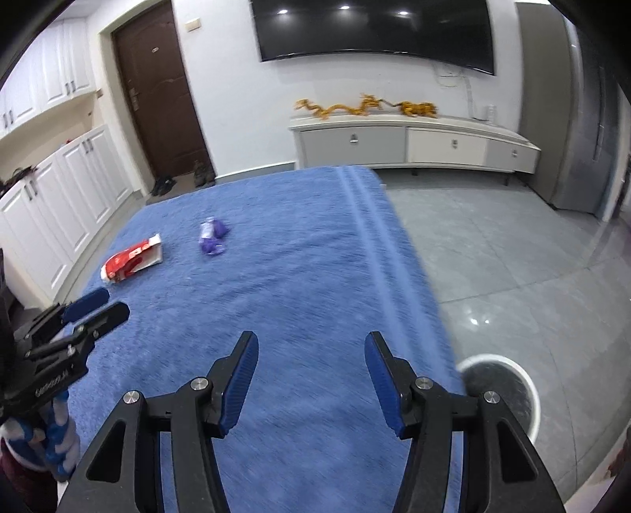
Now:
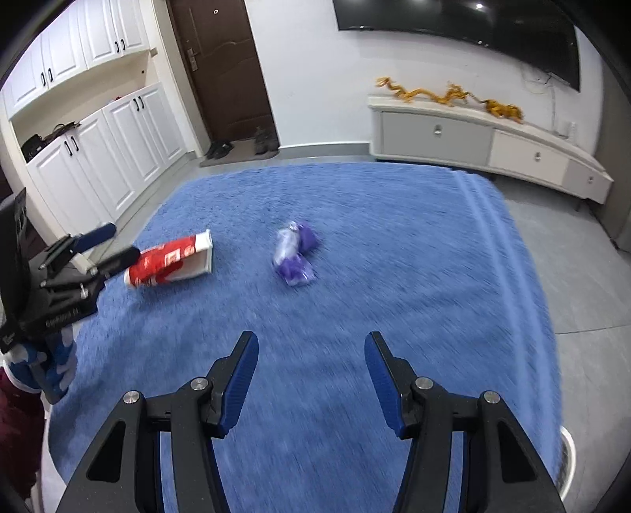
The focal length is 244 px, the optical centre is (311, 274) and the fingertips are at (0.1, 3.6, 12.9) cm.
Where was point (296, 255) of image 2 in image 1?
[212, 237]
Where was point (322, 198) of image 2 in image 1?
[233, 204]
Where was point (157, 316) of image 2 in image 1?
[126, 298]
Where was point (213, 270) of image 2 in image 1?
[163, 260]
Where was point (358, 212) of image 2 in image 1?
[257, 208]
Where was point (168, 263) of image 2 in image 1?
[132, 257]
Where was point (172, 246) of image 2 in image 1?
[134, 247]
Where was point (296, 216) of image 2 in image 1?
[216, 218]
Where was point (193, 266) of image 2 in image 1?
[149, 259]
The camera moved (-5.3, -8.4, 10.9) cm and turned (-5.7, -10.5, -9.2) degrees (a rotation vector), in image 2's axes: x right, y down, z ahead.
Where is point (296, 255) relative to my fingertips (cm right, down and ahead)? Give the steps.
Match in image 1: (212, 237)
Lens distortion: too large to triangulate
Depth by eye ≈ 22.1 cm
Right of the camera = (x - centre x) * depth / focal length = (296 - 311) * 22.1 / 244 = -1.4 cm
Down from the camera = (y - centre y) * depth / focal length = (255 - 274) * 22.1 / 244 = -1.7 cm
From the fingertips = (right, down, depth) - fingertips = (-1.4, -1.7, 22.1) - (0.1, 3.6, 12.9) = (-1.5, -5.3, 9.2) cm
Between the fingers? no
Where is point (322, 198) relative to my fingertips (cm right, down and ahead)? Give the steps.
Match in image 1: (233, 204)
Lens distortion: too large to triangulate
Depth by eye ≈ 30.3 cm
Right of the camera ≈ 1.3 cm
Down from the camera ≈ -9.8 cm
From the fingertips = (right, down, depth) - fingertips = (1.3, -9.8, 30.3) - (0.1, 3.6, 12.9) = (1.2, -13.4, 17.4) cm
Between the fingers? no
